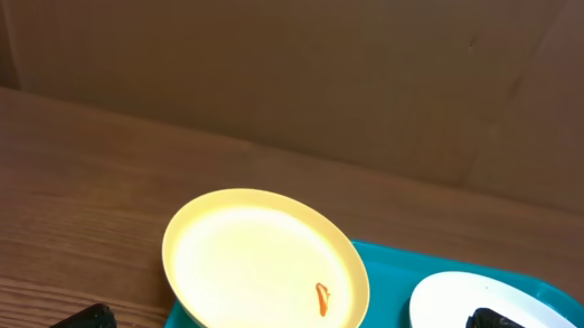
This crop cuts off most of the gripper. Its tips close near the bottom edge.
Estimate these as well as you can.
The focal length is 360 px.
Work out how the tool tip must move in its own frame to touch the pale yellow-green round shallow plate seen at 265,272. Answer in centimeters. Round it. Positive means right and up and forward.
-2, -14, +20
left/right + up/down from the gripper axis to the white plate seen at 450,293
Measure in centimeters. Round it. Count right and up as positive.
+16, -18
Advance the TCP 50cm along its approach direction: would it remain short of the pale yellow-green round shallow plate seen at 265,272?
No
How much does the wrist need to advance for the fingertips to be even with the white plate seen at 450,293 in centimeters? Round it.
21
